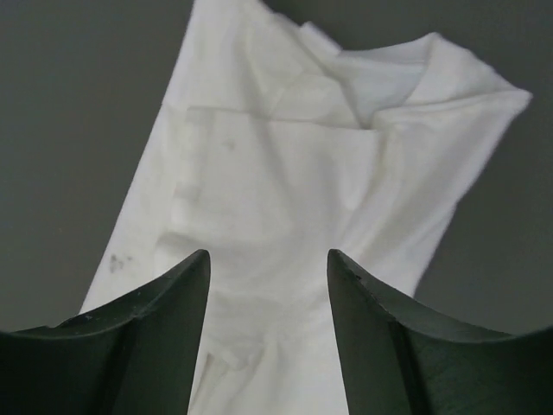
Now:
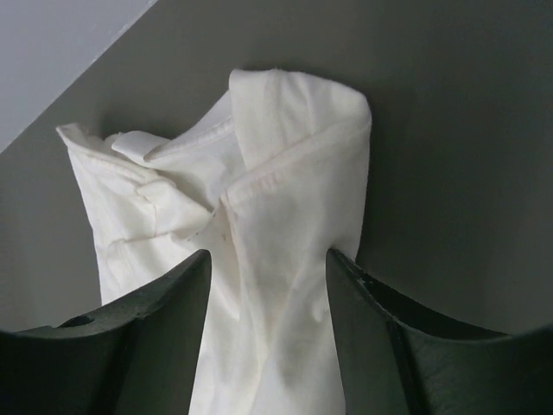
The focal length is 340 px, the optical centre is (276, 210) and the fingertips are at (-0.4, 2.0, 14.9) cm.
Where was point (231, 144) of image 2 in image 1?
[411, 80]
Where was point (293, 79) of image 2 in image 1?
[479, 64]
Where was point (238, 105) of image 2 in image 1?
[434, 57]
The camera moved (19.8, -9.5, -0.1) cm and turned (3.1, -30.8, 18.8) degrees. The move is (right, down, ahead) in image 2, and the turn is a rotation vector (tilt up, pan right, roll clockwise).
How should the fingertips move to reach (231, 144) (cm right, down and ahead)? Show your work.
In image 1: (411, 80)
Lens distortion: small
Corrected for the turn = (411, 80) rotated by (-3.1, 30.8, -18.8) degrees = (619, -39)
Disparity in x = 619 - 231 = 388 px
Pixels from centre = 619 - 276 = 343 px
Depth = (focal length * move right - pixels from centre * move ahead) / disparity = (340 * 19.8 - 343 * (-0.1)) / 388 = (6732 - (-34.3)) / 388 = 6766.3 / 388 = 17.4 cm
Right of the camera = (x - centre x) * depth / focal length = (231 - 276) * 17.4 / 340 = -2.3 cm
Down from the camera = (y - centre y) * depth / focal length = (144 - 210) * 17.4 / 340 = -3.4 cm
Offset = (right, down, depth) - fingertips = (-2.3, -3.4, 17.4) - (-0.4, 2.0, 14.9) = (-1.9, -5.4, 2.5) cm
Would closing now pinch that exact spot? no
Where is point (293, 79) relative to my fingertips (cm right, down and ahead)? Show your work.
In image 1: (479, 64)
Lens distortion: small
Corrected for the turn = (479, 64) rotated by (-3.1, 30.8, -18.8) degrees = (750, -136)
Disparity in x = 750 - 293 = 457 px
Pixels from centre = 750 - 276 = 474 px
Depth = (focal length * move right - pixels from centre * move ahead) / disparity = (340 * 19.8 - 474 * (-0.1)) / 457 = (6732 - (-47.4)) / 457 = 6779.4 / 457 = 14.8 cm
Right of the camera = (x - centre x) * depth / focal length = (293 - 276) * 14.8 / 340 = 0.7 cm
Down from the camera = (y - centre y) * depth / focal length = (79 - 210) * 14.8 / 340 = -5.7 cm
Offset = (right, down, depth) - fingertips = (0.7, -5.7, 14.8) - (-0.4, 2.0, 14.9) = (1.1, -7.7, -0.1) cm
Would closing now pinch that exact spot? no
